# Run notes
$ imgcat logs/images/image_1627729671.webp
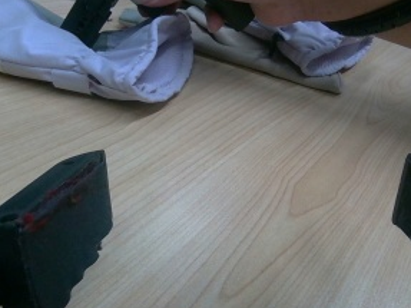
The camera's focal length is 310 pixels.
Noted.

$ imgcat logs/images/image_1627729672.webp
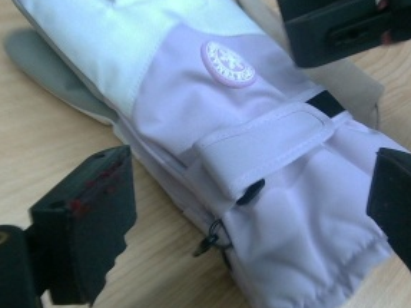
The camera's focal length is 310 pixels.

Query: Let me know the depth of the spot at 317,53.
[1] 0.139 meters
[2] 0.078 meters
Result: [1] 0.139 meters
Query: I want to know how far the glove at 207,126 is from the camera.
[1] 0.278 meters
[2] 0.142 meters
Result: [2] 0.142 meters
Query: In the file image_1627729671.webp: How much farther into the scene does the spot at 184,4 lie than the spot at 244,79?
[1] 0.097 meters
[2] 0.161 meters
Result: [1] 0.097 meters
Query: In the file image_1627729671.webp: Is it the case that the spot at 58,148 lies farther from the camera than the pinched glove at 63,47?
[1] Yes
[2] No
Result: [2] No
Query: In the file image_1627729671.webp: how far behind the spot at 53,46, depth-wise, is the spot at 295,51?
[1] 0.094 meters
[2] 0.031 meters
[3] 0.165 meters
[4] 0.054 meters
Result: [4] 0.054 meters
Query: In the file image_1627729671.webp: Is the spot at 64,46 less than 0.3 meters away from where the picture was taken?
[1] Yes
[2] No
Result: [1] Yes
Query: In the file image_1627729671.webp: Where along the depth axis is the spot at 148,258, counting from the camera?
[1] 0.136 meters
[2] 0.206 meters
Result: [1] 0.136 meters
